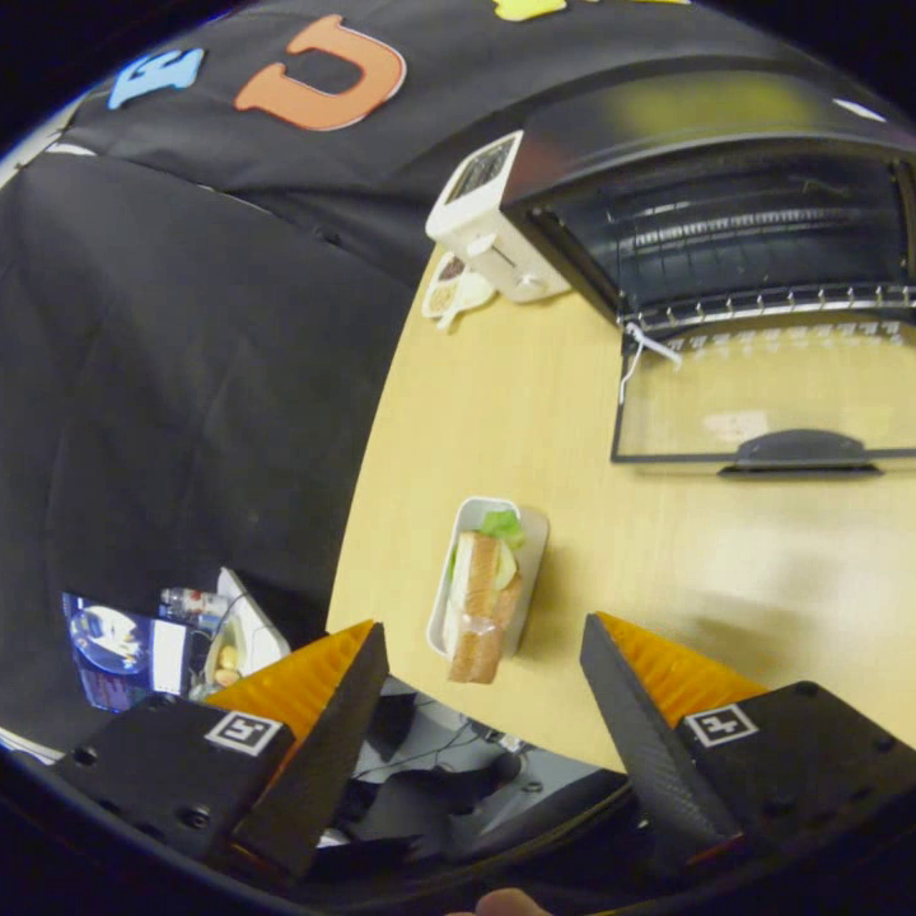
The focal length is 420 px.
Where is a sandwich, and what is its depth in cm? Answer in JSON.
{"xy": [486, 576], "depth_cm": 27.5}
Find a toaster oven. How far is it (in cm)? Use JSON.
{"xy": [762, 370], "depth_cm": 25.9}
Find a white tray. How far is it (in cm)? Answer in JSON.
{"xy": [480, 504], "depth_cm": 37.5}
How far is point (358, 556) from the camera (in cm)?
54.4
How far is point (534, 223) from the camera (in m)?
0.221
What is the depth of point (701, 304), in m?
0.281
